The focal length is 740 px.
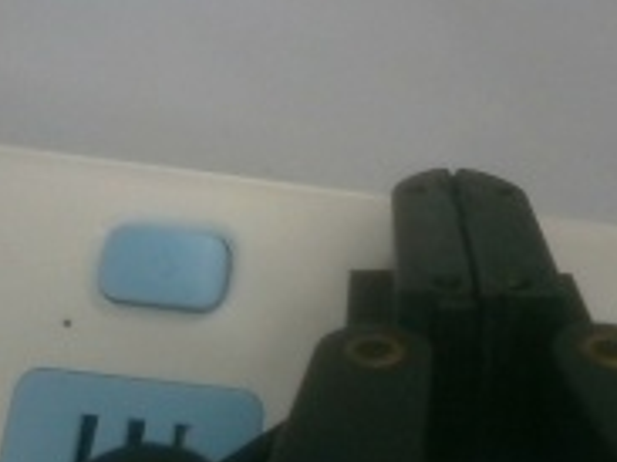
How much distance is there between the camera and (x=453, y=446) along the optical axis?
0.08 metres

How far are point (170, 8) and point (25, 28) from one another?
0.03 meters

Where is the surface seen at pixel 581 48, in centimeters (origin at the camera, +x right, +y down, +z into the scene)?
(6.0, -4.0, 15.2)

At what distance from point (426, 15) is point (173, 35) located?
0.174 ft

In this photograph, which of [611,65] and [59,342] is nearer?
[59,342]

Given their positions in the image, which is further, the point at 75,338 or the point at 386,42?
the point at 386,42

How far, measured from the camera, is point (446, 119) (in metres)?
0.15

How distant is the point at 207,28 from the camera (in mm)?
151

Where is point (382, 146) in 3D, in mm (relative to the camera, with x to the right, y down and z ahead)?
(15, -17, 147)

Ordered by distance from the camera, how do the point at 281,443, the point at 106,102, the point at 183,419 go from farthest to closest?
1. the point at 106,102
2. the point at 183,419
3. the point at 281,443

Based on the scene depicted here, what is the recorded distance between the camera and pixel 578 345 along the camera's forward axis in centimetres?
7.1

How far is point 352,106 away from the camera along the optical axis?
14.9cm

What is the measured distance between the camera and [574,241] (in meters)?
0.11

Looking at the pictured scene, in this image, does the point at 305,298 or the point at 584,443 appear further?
the point at 305,298

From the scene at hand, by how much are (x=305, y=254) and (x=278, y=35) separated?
60 millimetres

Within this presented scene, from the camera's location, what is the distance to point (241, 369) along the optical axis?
10.9cm

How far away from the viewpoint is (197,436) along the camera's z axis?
107 mm

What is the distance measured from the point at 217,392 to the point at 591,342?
0.183 feet

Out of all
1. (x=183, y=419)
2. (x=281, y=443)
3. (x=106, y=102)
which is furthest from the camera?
(x=106, y=102)

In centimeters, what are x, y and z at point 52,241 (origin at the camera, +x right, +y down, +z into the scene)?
(-3.7, 0.1, 11.2)

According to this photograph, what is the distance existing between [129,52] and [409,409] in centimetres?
10.9

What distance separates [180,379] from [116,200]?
1.10 inches

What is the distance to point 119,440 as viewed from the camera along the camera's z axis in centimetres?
10.7
